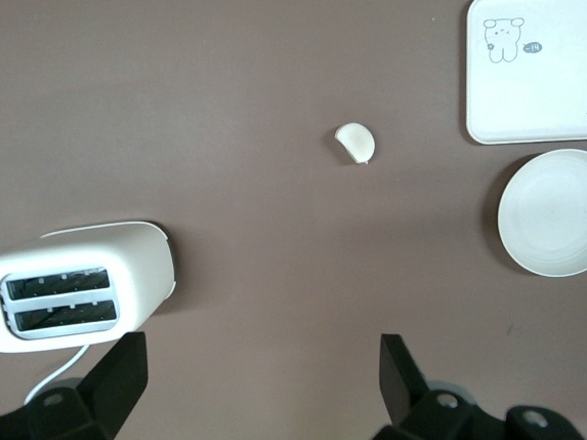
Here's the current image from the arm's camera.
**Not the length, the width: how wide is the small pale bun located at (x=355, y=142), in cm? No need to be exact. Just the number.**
5

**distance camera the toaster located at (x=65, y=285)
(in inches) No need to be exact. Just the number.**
20

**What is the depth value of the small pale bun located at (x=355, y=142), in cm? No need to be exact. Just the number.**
60

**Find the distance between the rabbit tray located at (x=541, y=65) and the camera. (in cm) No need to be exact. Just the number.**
59

